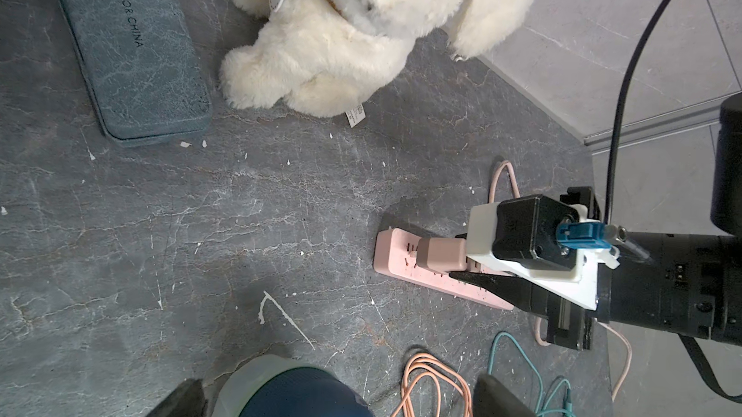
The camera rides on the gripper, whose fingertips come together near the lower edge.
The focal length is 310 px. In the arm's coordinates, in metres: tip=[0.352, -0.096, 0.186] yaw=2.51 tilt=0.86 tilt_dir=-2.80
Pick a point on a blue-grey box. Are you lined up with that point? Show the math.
Blue-grey box: at (136, 56)
Where the gripper would land if lowered straight down: (213, 336)
Error right in the picture ≈ -0.069 m
Error up in the picture ≈ 0.169 m
Picture right, in the arm's axes = (cos(yaw), sin(yaw)) = (cos(2.51), sin(2.51)) = (-0.807, 0.590)
Picture up, in the arm's axes = (-sin(yaw), cos(yaw)) = (-0.590, -0.807)
Move = error right * picture right + error up * picture up = -0.069 * (-0.807, 0.590) + 0.169 * (-0.590, -0.807) = (-0.044, -0.177) m
New position = tip + move = (0.352, -0.096) + (-0.044, -0.177) = (0.308, -0.273) m
Length of the move = sqrt((-0.044)^2 + (-0.177)^2) = 0.182 m
Lined up (within 0.02 m)? 0.182 >= 0.02, so no
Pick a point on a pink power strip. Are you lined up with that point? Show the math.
Pink power strip: at (396, 243)
Where the gripper would land if lowered straight down: (213, 336)
Error right in the picture ≈ 0.163 m
Error up in the picture ≈ 0.076 m
Picture right, in the arm's axes = (cos(yaw), sin(yaw)) = (cos(2.51), sin(2.51)) = (-0.807, 0.590)
Picture up, in the arm's axes = (-sin(yaw), cos(yaw)) = (-0.590, -0.807)
Move = error right * picture right + error up * picture up = 0.163 * (-0.807, 0.590) + 0.076 * (-0.590, -0.807) = (-0.176, 0.035) m
New position = tip + move = (0.352, -0.096) + (-0.176, 0.035) = (0.176, -0.061) m
Length of the move = sqrt((-0.176)^2 + 0.035^2) = 0.179 m
Lined up (within 0.02 m)? 0.179 >= 0.02, so no
